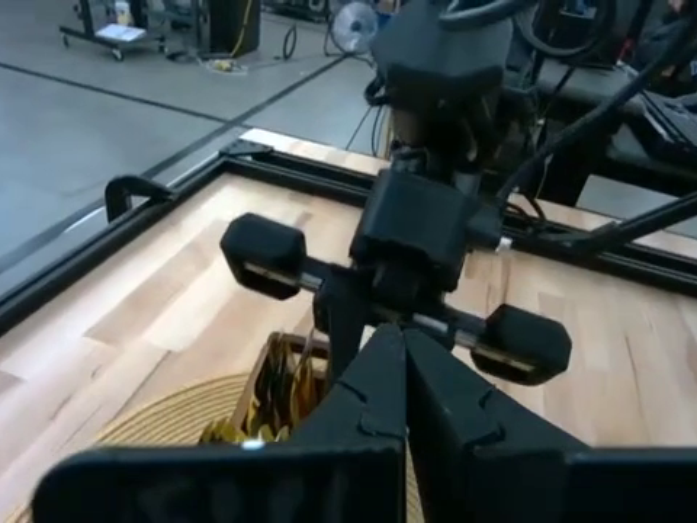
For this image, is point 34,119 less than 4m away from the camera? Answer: Yes.
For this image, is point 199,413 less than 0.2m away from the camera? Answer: No.
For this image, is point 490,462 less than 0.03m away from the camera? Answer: No.
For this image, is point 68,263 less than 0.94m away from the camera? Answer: Yes.
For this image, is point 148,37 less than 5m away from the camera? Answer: Yes.
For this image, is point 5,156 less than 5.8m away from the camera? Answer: Yes.
